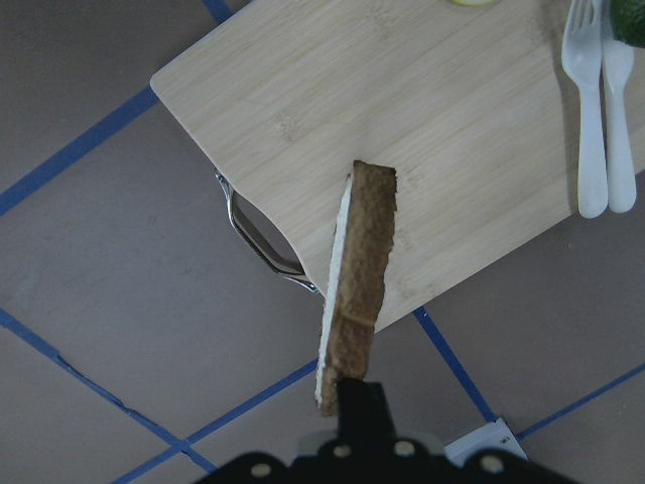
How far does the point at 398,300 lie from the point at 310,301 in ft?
0.218

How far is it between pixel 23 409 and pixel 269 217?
0.251 m

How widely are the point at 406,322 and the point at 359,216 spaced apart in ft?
0.813

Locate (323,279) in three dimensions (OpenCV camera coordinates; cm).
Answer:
(-0.1, 2.7, 33.2)

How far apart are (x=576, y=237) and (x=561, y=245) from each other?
0.014 m

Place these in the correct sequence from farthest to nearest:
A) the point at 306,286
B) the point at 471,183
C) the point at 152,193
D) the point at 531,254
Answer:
the point at 531,254
the point at 306,286
the point at 471,183
the point at 152,193

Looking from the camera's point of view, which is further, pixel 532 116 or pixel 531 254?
pixel 531 254

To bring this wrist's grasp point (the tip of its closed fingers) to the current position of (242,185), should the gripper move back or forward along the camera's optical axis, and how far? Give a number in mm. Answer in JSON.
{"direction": "forward", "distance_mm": 126}

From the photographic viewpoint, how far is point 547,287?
0.397 meters

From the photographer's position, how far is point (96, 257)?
308 millimetres

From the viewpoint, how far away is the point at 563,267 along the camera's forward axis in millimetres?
389

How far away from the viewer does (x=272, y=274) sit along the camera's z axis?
340 millimetres

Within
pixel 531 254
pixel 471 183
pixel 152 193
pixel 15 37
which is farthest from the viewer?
pixel 531 254

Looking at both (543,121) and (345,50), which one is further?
(543,121)

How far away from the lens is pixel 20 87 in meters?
0.252

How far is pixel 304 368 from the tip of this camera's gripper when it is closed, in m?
0.237

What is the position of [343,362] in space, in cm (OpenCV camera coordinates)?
(0.6, 4.0, 15.8)

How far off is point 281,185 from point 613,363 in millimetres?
390

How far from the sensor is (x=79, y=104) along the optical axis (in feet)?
0.858

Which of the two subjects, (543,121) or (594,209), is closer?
(543,121)

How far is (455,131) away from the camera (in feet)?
0.967

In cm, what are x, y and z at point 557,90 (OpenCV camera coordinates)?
(14.7, -9.6, 29.5)

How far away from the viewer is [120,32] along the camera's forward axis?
0.814ft

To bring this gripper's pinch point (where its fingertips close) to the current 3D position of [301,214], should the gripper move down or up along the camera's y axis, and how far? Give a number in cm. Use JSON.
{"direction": "up", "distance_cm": 7.6}

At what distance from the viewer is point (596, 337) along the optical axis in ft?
1.442

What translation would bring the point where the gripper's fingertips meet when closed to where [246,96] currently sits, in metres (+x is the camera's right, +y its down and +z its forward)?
(-0.055, -0.139, 0.101)
